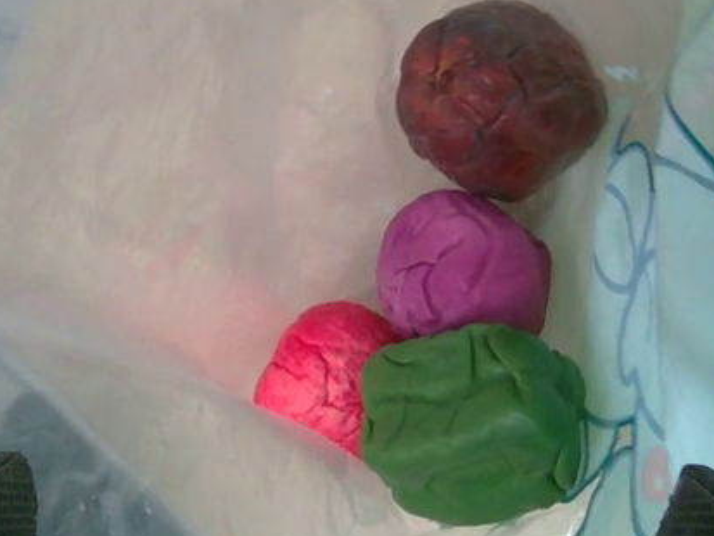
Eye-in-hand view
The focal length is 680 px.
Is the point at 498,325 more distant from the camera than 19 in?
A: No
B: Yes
A: No
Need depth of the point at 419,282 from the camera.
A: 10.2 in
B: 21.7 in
A: 10.2 in
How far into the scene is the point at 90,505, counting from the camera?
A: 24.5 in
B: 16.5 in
B: 16.5 in
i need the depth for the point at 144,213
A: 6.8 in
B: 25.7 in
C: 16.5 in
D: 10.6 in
C: 16.5 in
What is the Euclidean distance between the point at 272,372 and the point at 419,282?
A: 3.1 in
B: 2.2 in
A: 3.1 in
